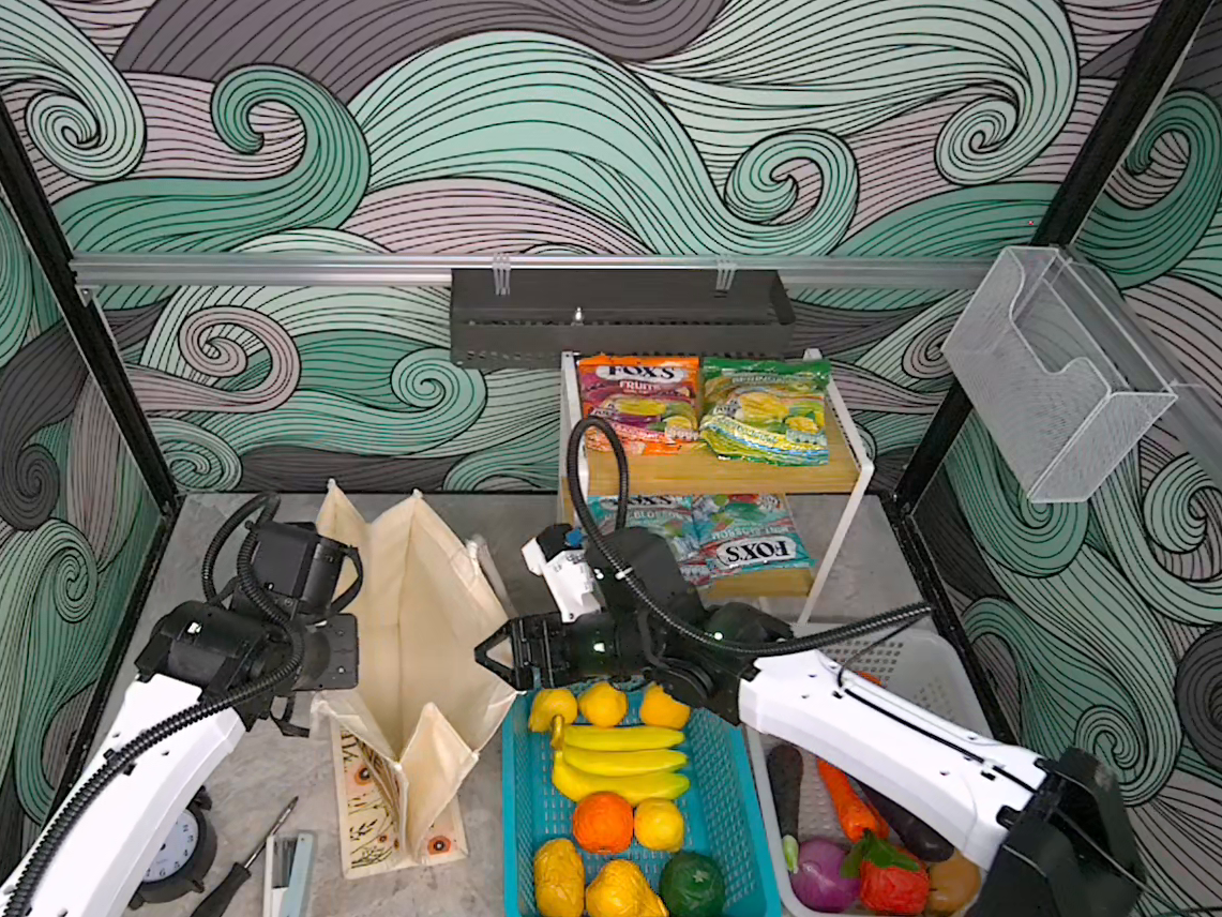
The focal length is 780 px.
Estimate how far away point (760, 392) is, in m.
0.81
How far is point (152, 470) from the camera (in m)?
1.21
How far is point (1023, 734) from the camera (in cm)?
101.4
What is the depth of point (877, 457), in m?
1.23
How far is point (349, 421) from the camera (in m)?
1.19
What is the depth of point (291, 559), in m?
0.56
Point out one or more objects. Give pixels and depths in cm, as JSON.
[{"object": "orange toy fruit", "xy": [603, 822], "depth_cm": 83.2}, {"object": "small yellow fruit", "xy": [660, 826], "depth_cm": 83.9}, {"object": "yellow banana bunch", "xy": [637, 763], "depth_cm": 90.5}, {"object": "green Fox's candy bag", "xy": [756, 409], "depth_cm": 79.3}]
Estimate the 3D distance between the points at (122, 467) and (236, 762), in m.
0.49
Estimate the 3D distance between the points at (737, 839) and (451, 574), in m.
0.41
